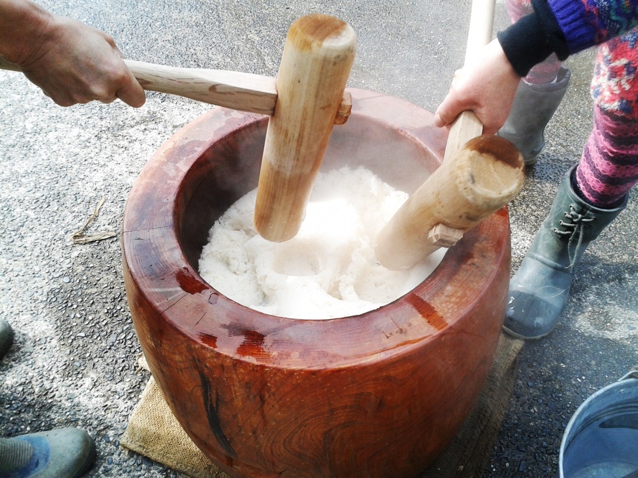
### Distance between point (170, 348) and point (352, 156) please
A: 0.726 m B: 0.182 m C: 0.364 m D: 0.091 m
C

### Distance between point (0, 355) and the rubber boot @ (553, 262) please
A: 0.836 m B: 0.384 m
A

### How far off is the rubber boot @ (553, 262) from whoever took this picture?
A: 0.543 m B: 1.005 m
B

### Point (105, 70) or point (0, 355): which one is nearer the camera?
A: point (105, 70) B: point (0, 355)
A

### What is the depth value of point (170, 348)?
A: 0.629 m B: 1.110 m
A

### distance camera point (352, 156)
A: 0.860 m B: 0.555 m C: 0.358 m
A

